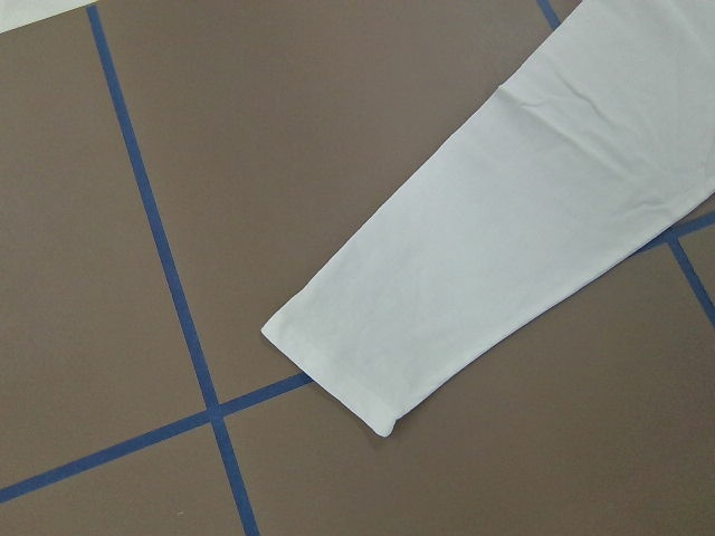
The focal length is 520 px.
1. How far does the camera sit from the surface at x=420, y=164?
0.452 m
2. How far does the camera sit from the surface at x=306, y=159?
0.453 m
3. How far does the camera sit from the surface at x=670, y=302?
0.422 m
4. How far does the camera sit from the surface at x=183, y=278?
0.430 m
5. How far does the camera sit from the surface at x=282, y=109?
0.464 m
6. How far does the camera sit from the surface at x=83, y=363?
0.414 m
